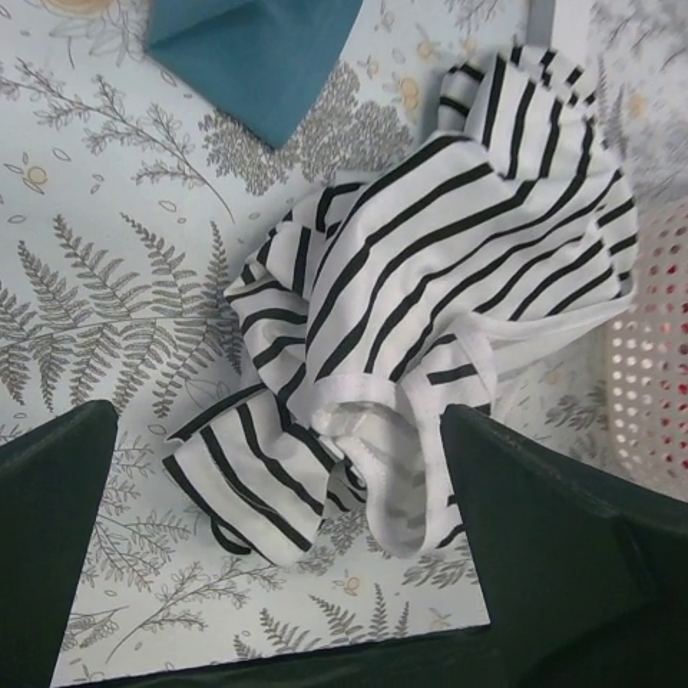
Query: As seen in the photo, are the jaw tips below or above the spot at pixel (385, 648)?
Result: above
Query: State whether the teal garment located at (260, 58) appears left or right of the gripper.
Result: left
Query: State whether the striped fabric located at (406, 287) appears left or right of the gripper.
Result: right
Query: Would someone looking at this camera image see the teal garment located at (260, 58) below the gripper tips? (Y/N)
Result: N
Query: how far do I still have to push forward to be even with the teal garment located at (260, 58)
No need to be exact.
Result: 0.20 metres
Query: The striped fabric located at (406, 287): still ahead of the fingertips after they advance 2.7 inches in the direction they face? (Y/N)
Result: Y
